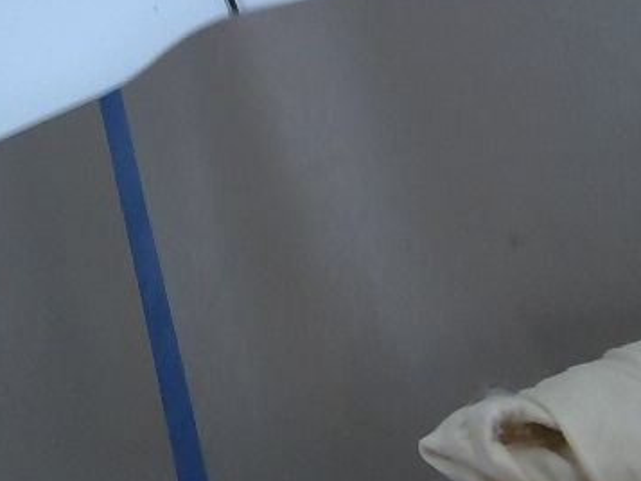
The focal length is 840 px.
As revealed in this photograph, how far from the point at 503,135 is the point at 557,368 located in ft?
0.256

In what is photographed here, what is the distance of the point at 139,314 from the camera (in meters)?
0.292

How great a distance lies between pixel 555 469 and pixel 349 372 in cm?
7.3

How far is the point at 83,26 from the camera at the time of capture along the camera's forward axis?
0.483m

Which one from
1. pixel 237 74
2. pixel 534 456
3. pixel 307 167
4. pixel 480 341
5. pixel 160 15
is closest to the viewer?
pixel 534 456

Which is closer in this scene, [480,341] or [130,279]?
[480,341]

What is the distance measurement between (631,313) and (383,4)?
14.0 centimetres

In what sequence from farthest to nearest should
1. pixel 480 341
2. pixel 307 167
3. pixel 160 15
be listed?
pixel 160 15 > pixel 307 167 > pixel 480 341

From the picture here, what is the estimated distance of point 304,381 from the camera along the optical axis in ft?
0.889

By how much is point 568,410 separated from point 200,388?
0.119m

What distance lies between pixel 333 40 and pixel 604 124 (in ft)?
0.329

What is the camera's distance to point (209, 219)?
0.298 m

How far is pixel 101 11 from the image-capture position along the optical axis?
1.588 ft

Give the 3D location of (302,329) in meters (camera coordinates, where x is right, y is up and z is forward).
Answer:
(-0.006, -0.029, 0.277)

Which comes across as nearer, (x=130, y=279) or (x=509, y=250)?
(x=509, y=250)

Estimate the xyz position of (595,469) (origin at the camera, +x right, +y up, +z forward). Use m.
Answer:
(0.065, -0.054, 0.211)

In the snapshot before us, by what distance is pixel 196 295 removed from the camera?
0.290m

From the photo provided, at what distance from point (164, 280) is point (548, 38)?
0.158 meters

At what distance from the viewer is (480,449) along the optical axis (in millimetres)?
218

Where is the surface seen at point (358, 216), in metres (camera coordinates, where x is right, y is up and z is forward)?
(0.013, 0.008, 0.286)

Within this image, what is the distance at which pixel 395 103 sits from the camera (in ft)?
0.975

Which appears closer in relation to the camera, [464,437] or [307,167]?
[464,437]

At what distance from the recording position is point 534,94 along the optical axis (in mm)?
286
